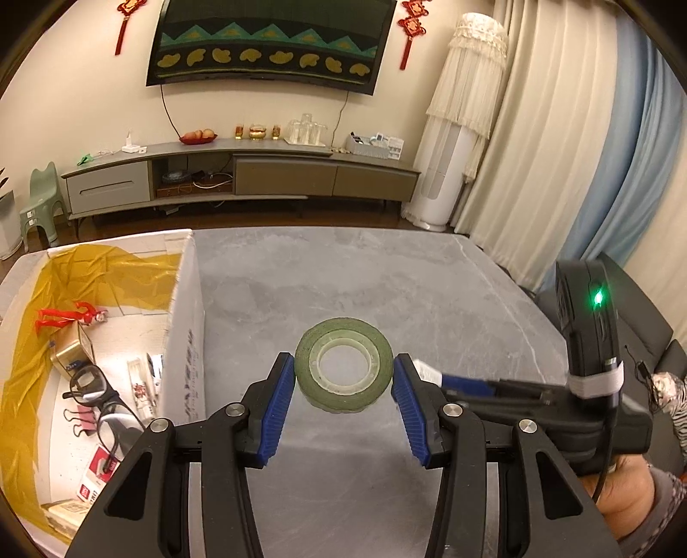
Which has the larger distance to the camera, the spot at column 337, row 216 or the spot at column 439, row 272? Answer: Farther: the spot at column 337, row 216
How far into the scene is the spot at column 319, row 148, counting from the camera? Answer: Close to 1.39 m.
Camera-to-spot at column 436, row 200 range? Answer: Roughly 1.72 m.
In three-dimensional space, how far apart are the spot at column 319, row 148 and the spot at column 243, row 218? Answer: ~0.61 m
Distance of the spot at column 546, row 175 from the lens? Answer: It's about 1.18 m away.
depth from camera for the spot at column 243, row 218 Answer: The camera is 1.45 m from the spot at column 243, row 218.
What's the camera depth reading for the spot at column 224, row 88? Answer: The spot at column 224, row 88 sits about 1.11 m away.
